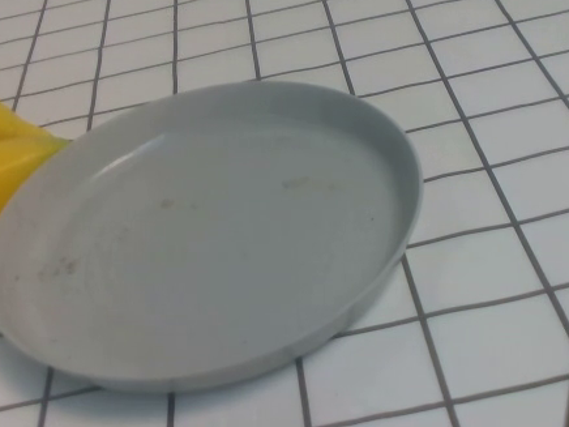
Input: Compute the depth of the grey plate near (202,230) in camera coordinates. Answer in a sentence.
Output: The depth is 361 mm.
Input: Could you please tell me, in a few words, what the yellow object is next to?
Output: Next to the plate
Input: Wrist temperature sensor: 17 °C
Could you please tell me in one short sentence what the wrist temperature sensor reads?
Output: The wrist temperature sensor reads 17 °C.
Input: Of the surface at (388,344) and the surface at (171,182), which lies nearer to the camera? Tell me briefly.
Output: The surface at (388,344).
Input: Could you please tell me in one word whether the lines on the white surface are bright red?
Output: Grey
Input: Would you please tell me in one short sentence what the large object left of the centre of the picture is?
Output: It is a shallow plate with a raised rim.
